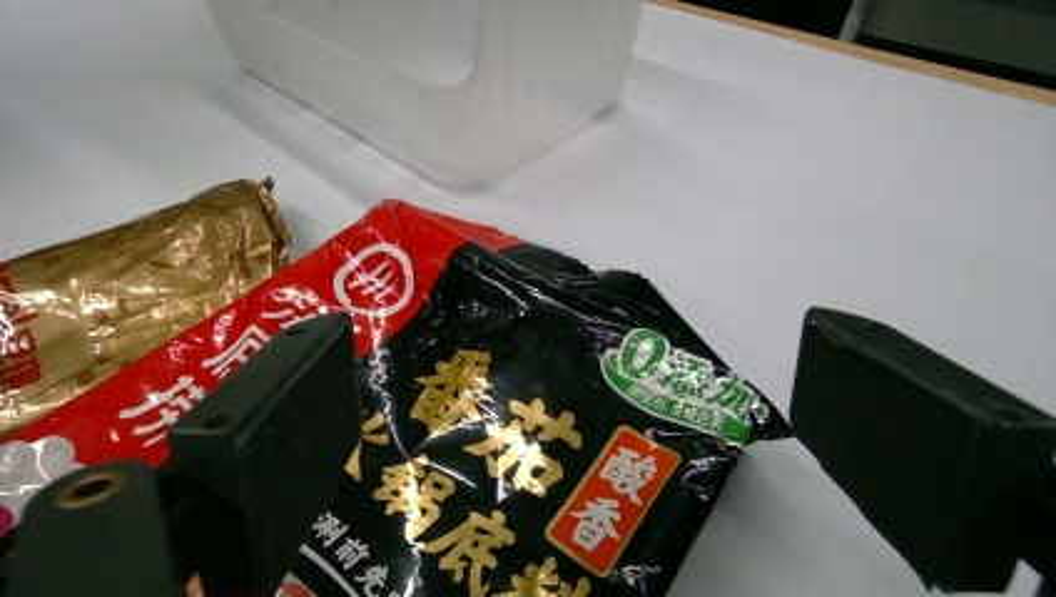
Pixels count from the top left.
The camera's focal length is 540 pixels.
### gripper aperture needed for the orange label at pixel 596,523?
1.5 cm.

